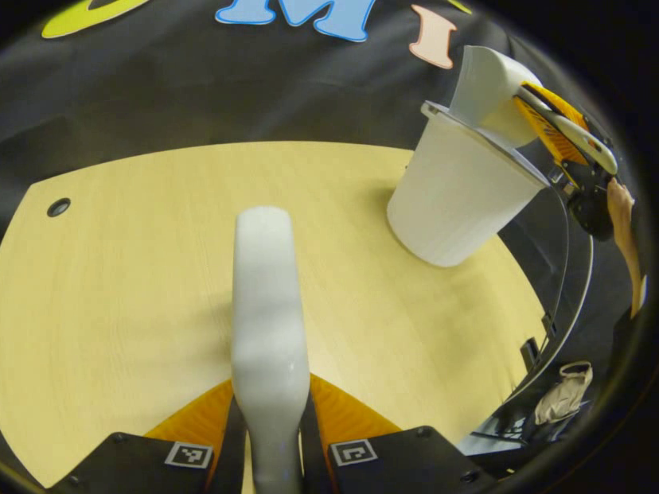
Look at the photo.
Prompt: What distance is the spot at (329, 422) from the camera at?
Response: Roughly 86mm.

Prompt: How far back is the spot at (212, 402) relative to the spot at (321, 444), as seen by the camera?
Response: 23mm behind.

Prompt: What's the range from the camera to the spot at (335, 429)?
Response: I'd estimate 80mm.

Prompt: Estimate the camera's range to the spot at (335, 433).
Response: Roughly 77mm.

Prompt: In this image, which is closer: the spot at (185, 446) or the spot at (368, 429)?
Response: Pretty sure it's the spot at (185, 446).

